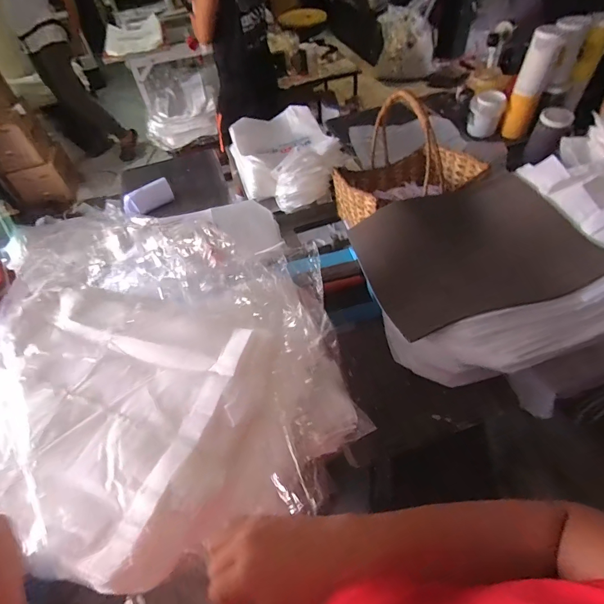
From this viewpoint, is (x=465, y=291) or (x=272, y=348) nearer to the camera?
(x=272, y=348)

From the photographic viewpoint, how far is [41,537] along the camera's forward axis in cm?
40.2

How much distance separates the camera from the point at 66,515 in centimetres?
42.2

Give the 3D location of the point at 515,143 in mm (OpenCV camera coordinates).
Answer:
(782, -581, 1328)

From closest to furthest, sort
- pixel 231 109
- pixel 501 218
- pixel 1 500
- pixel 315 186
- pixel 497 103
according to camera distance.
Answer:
pixel 1 500
pixel 501 218
pixel 315 186
pixel 497 103
pixel 231 109

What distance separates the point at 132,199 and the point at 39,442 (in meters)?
0.953

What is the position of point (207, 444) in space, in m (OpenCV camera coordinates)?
(-0.124, 0.186, 0.477)

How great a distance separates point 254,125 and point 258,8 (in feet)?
2.392

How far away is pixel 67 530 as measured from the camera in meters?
0.409

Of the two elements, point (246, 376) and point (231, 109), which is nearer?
point (246, 376)

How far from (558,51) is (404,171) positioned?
0.576 meters

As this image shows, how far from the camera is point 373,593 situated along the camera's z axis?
35.5 centimetres

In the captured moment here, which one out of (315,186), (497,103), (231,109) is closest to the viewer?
(315,186)

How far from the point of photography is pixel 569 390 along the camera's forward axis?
3.132 ft

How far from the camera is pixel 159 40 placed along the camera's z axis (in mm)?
2279

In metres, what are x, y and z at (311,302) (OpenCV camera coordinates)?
(0.019, 0.001, 0.742)

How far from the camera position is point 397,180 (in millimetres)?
1261

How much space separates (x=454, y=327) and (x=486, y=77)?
125.8 cm

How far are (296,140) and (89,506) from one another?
1313mm

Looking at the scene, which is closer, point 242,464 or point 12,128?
point 242,464

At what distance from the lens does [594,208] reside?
29.15 inches

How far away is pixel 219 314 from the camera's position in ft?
1.980

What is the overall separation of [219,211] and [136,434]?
2.533 feet
